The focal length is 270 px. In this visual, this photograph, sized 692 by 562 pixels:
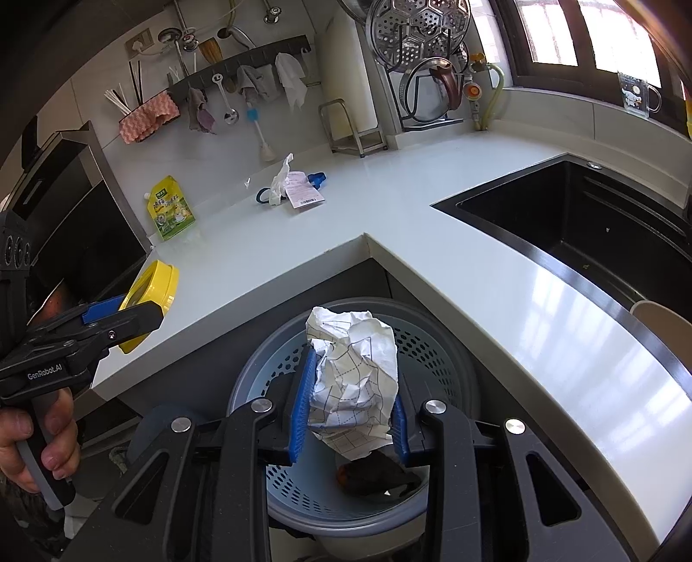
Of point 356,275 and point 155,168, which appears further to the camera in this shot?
point 155,168

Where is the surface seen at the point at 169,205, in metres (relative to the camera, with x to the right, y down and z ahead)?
(-0.548, -0.274, 0.650)

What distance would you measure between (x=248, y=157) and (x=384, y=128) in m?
0.417

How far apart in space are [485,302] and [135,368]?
42.5 centimetres

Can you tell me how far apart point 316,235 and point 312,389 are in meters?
0.274

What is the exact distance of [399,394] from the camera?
0.282 feet

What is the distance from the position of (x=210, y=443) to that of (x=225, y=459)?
0.014 meters

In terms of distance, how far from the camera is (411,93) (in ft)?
1.507

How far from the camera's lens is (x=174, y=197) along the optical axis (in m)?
0.649

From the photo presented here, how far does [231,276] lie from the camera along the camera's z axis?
337 mm

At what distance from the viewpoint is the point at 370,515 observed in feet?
0.506

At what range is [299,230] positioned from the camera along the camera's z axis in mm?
376

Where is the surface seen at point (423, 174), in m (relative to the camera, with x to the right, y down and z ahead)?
(0.132, -0.210, 0.417)

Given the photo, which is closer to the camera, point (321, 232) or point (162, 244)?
point (321, 232)

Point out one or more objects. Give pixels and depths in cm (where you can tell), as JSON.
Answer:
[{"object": "black recessed sink", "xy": [583, 220]}, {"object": "dark wrapper", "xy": [381, 475], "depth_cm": 34.0}]

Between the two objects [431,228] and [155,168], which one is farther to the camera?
[155,168]

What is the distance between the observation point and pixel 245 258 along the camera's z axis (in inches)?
14.32

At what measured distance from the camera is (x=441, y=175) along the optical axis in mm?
396
